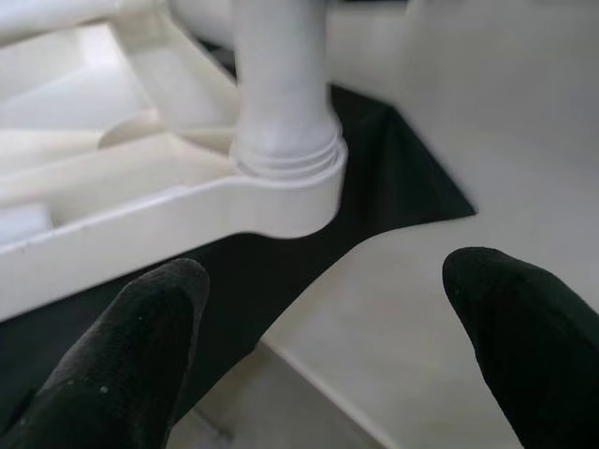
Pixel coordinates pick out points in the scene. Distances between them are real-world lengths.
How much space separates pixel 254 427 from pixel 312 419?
136 millimetres

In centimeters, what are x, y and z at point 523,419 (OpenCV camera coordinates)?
(4.3, 3.8, 7.3)

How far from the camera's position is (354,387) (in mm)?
820

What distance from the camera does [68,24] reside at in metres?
0.353

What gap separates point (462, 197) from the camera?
0.339 m

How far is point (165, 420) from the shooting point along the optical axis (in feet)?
0.221

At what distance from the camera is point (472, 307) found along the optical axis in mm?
89

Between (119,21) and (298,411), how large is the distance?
85.2 centimetres

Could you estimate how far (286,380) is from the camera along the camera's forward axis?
3.063ft

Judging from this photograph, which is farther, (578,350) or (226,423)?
(226,423)

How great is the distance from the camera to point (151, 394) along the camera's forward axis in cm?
6.4

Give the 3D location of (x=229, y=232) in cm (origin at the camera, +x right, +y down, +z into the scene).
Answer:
(-4.1, 0.5, 21.4)

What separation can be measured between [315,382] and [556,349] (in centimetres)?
88.6

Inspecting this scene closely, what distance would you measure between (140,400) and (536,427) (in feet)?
0.230

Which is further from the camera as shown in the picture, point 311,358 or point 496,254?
point 311,358

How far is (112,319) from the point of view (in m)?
0.067

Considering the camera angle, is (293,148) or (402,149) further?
(402,149)

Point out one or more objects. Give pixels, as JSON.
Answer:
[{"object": "socket", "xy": [285, 172]}]
